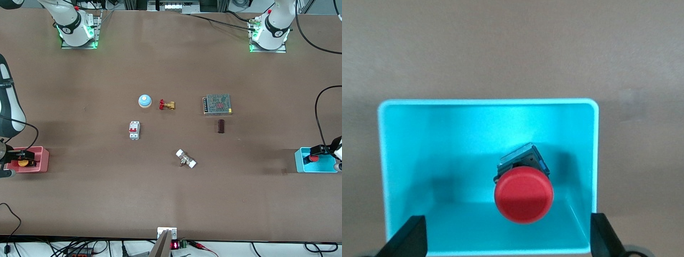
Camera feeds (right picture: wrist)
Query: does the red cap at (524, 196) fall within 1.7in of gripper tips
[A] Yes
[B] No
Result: A
